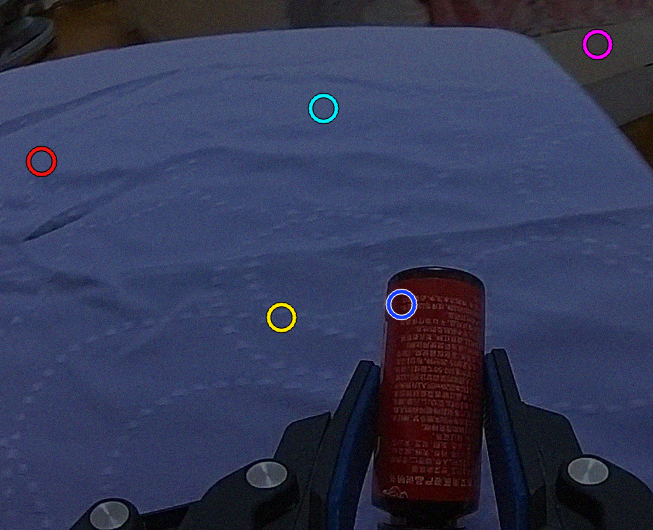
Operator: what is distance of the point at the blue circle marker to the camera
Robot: Roughly 116 mm
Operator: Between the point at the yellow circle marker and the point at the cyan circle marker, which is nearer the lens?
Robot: The point at the yellow circle marker
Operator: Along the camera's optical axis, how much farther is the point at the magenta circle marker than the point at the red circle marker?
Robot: Roughly 737 mm
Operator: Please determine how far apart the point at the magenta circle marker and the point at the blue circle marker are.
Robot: Roughly 1201 mm
